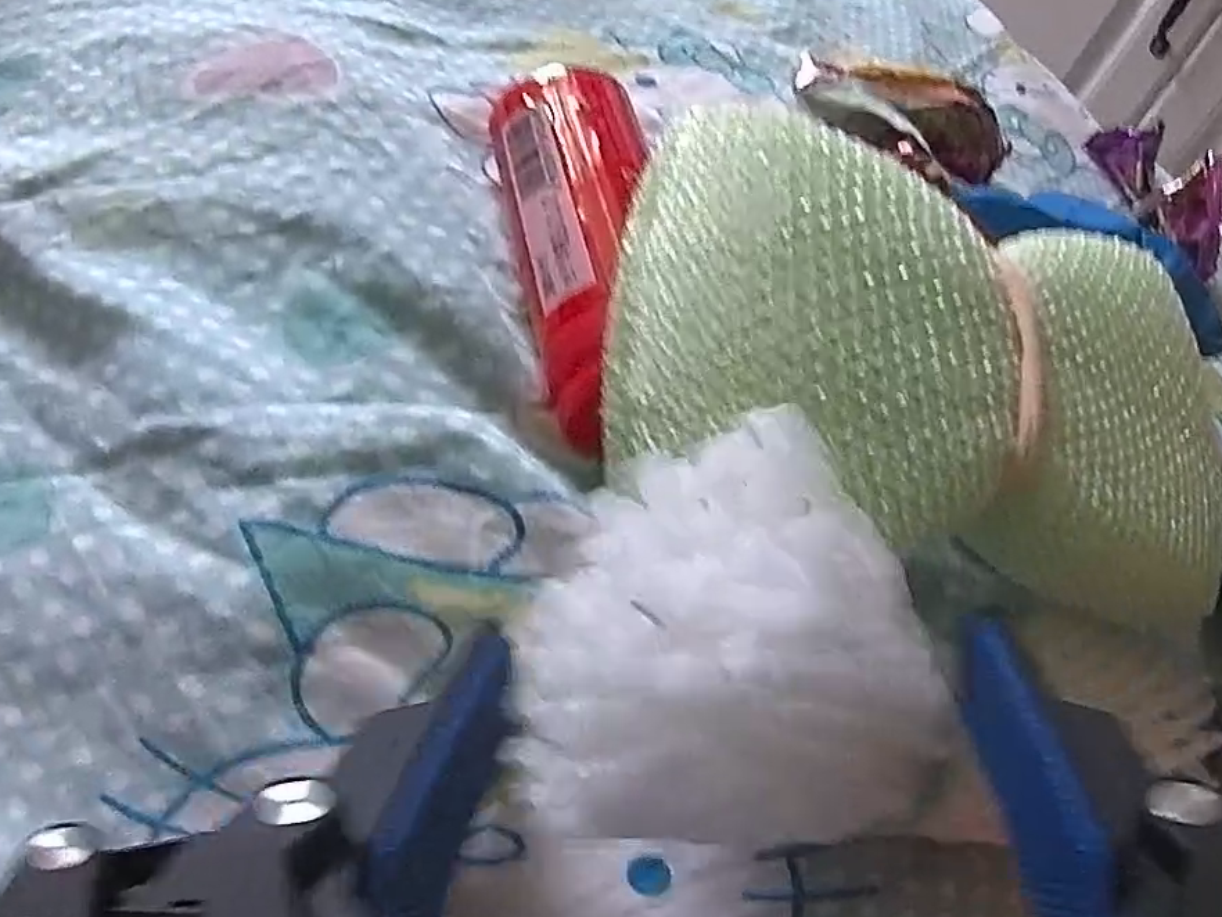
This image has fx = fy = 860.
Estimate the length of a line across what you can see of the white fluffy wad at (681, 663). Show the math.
Physical span ≈ 5.2 cm
Edges: (517, 710), (910, 598)
Span in pixels = √((910 - 517)² + (710 - 598)²) = 409 px
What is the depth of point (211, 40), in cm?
17.0
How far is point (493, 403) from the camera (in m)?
0.149
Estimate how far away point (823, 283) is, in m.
0.121
